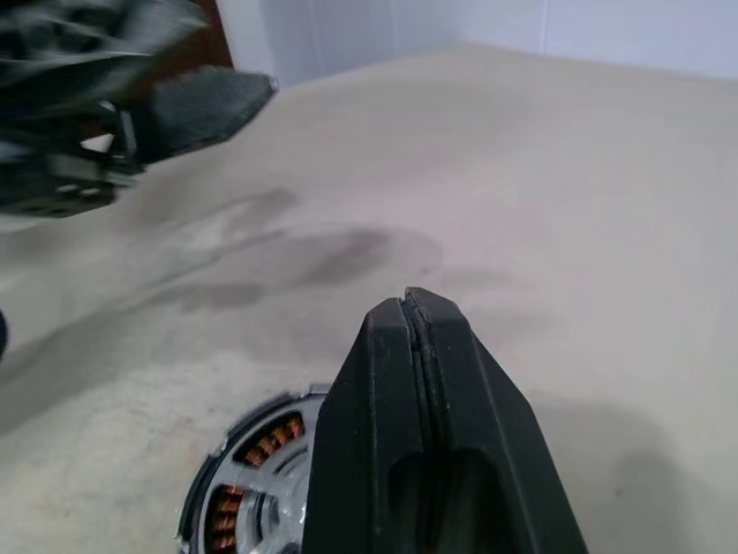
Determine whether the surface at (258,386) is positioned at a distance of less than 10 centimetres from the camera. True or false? false
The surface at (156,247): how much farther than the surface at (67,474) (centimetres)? The depth of the surface at (156,247) exceeds that of the surface at (67,474) by 14.1 centimetres.
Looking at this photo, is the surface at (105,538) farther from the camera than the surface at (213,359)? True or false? false
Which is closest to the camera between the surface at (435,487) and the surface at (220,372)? Between the surface at (435,487) and the surface at (220,372), the one closer to the camera is the surface at (435,487).
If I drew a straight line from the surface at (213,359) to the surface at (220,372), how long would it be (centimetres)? The Euclidean distance from the surface at (213,359) to the surface at (220,372) measures 1.1 centimetres.
